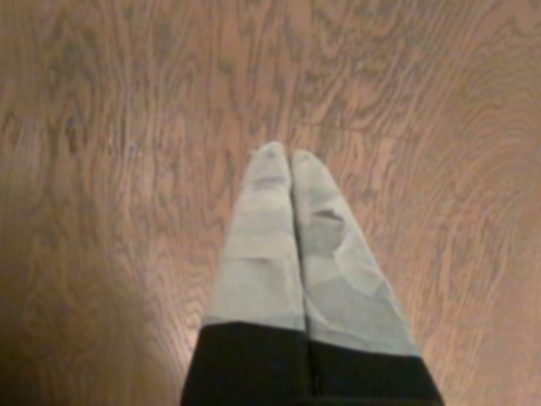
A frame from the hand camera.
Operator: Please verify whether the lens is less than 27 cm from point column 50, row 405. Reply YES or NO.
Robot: NO
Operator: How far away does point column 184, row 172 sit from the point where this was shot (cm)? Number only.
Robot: 51.6
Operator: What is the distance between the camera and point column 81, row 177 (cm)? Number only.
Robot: 50.8
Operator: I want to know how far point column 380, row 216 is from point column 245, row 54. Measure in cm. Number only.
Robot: 23.0
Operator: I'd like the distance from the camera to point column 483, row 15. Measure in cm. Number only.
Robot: 50.3
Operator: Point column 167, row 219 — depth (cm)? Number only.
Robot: 52.7
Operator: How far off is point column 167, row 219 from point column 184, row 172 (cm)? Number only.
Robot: 5.6
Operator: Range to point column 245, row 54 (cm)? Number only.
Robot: 49.1
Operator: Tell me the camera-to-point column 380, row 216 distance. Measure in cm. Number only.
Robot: 55.0
